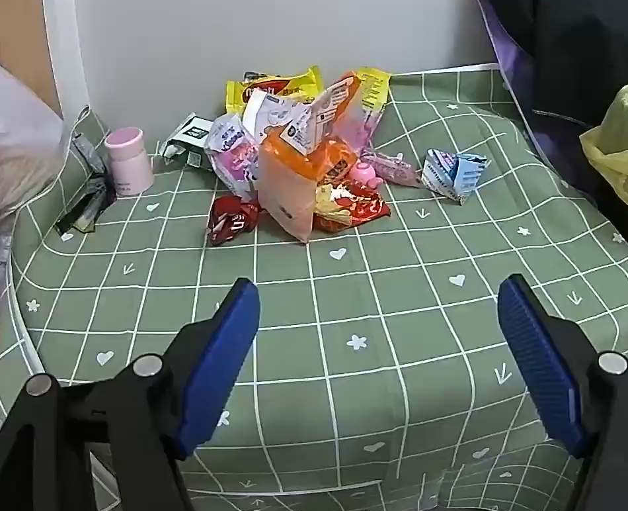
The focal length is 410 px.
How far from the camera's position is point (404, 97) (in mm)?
470

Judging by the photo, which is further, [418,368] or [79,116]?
[79,116]

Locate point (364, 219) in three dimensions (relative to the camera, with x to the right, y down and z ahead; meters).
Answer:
(0.048, -0.034, 0.381)

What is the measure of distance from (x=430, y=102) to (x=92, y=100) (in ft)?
1.499

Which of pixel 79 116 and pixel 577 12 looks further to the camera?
pixel 79 116

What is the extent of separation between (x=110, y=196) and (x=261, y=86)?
22.5 centimetres

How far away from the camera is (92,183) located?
1.326 ft

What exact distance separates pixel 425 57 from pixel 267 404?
0.467 metres

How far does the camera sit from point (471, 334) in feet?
0.914

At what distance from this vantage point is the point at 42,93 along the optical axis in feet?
1.273

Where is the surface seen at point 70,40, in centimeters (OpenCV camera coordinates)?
(-32.7, -25.0, 39.8)

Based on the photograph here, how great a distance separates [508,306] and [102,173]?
437mm

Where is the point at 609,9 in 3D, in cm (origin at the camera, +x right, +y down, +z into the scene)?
(36.4, -29.6, 33.4)

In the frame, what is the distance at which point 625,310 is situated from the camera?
27.0cm

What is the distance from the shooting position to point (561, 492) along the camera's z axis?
1.255 ft

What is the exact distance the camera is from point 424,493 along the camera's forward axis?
1.466ft

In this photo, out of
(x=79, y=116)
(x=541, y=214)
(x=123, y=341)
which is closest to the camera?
(x=123, y=341)

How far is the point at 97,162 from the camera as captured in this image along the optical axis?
40.7 cm

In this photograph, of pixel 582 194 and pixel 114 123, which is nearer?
pixel 582 194

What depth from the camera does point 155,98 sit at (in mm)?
485

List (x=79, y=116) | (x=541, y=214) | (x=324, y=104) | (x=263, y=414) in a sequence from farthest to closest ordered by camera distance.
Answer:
(x=79, y=116)
(x=541, y=214)
(x=324, y=104)
(x=263, y=414)

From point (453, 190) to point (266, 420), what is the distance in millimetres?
292

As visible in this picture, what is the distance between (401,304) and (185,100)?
385mm
